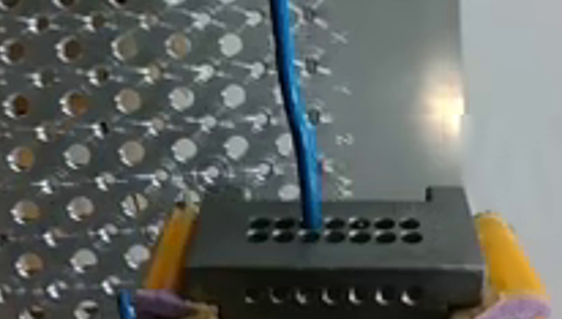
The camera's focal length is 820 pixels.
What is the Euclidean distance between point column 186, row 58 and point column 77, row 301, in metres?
0.102 metres
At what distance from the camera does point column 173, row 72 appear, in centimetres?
31.5 centimetres
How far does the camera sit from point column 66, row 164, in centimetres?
31.6 centimetres
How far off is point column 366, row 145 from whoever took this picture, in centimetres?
32.4 centimetres
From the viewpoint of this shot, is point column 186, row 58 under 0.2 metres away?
no
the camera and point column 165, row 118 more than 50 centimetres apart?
no
